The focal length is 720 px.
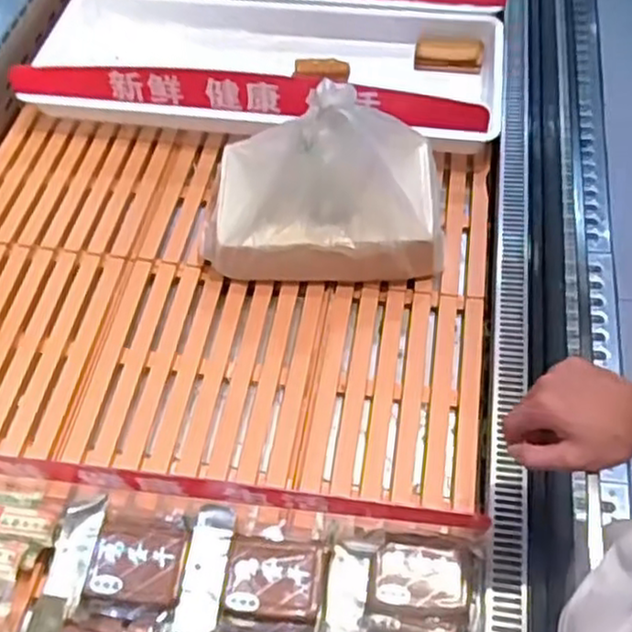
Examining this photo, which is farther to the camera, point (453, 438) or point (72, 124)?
point (72, 124)

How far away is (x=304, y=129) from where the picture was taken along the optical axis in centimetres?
89.6

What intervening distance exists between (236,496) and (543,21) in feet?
4.106

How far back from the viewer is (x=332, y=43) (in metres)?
1.293

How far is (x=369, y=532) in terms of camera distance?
78.9cm

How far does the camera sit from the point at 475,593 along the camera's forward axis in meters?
0.742

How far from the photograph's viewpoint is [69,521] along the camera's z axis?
31.97 inches

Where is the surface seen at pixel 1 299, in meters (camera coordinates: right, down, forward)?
(-0.445, -0.026, 1.043)

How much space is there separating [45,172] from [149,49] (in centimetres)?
31.4

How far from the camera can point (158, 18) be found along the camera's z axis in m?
1.305

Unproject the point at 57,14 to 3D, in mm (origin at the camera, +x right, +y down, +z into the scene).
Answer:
(-484, -567, 1341)

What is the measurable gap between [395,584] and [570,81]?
51.82 inches

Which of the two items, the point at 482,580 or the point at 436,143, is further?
the point at 436,143

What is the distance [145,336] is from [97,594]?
356mm

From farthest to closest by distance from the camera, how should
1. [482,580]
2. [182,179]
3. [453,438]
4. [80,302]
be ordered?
[182,179]
[80,302]
[453,438]
[482,580]

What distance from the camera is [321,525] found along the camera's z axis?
817 mm

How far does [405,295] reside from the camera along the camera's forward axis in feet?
3.323

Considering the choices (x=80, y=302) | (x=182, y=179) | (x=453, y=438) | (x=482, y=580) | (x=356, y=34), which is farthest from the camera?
(x=356, y=34)

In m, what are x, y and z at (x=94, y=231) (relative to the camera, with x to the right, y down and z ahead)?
(-0.333, -0.130, 1.097)

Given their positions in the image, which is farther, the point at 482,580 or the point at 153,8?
the point at 153,8

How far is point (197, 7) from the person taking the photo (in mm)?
1289

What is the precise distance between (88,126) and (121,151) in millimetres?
100

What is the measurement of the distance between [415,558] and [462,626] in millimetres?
79
